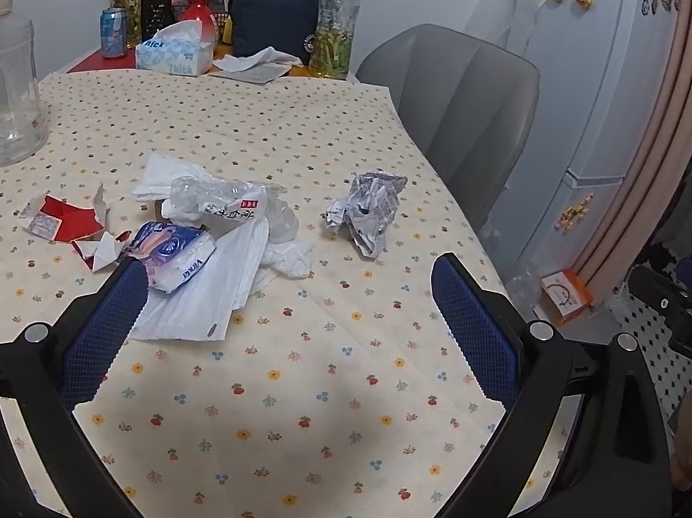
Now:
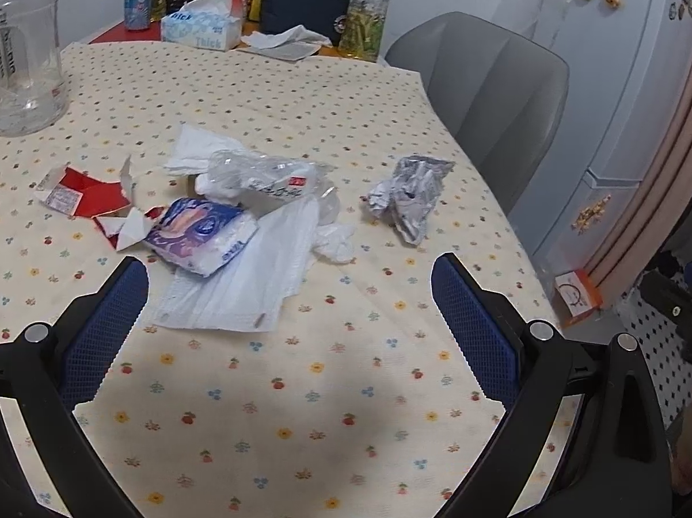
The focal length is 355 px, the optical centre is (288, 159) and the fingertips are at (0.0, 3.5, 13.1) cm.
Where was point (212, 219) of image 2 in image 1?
[174, 240]
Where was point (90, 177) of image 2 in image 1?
[68, 205]
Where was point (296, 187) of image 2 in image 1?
[248, 209]
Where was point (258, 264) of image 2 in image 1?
[214, 281]
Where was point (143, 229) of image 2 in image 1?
[114, 251]
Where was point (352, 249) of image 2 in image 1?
[309, 265]
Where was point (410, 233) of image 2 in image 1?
[367, 247]
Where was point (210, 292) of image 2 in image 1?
[173, 306]
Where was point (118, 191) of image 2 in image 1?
[92, 216]
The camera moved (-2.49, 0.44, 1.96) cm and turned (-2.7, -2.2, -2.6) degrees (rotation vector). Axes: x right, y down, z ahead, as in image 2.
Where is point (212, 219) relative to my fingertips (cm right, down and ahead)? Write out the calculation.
Match in image 1: (174, 240)
Lens distortion: too large to triangulate
Estimated depth ≈ 22.5 cm
Right of the camera = (x - centre x) × depth / focal length = (212 - 288) × 22.5 / 355 = -4.8 cm
Down from the camera = (y - centre y) × depth / focal length = (219 - 159) × 22.5 / 355 = 3.8 cm
Offset = (right, down, depth) - fingertips = (-4.8, 3.8, 22.5) - (0.0, 3.5, 13.1) = (-4.8, 0.3, 9.4) cm
Between the fingers? no
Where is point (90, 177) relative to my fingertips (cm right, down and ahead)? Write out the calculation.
Match in image 1: (68, 205)
Lens distortion: too large to triangulate
Estimated depth ≈ 28.2 cm
Right of the camera ≈ -17.7 cm
Down from the camera ≈ 1.6 cm
Offset = (right, down, depth) - fingertips = (-17.7, 1.6, 28.2) - (0.0, 3.5, 13.1) = (-17.7, -1.9, 15.1) cm
Between the fingers? no
